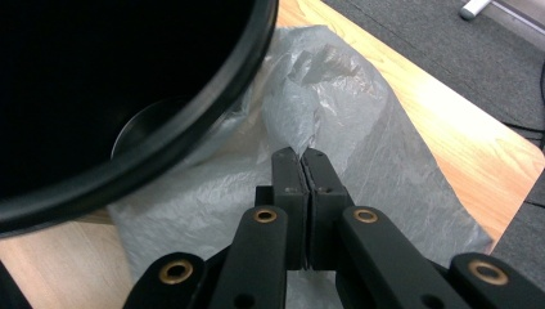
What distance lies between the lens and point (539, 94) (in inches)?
46.21

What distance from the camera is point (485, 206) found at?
36.8cm

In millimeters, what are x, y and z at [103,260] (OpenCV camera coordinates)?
(-204, 129, 336)

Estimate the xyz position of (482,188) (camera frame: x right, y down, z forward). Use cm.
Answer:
(28.6, 4.7, 37.7)

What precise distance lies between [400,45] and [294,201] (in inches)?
54.82

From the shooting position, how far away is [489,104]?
1.152 metres

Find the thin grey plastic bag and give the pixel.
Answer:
(379, 161)

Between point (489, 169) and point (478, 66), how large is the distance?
3.632ft

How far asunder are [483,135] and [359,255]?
45.1 cm

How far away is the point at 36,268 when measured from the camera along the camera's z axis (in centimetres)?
33.3

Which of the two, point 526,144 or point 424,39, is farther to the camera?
point 424,39

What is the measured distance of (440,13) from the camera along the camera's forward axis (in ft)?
4.330

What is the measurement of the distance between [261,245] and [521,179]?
18.56 inches

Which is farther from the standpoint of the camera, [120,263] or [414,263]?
[120,263]

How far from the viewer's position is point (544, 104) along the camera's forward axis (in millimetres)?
1156

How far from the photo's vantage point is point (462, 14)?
1306 millimetres

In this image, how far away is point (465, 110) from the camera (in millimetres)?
420
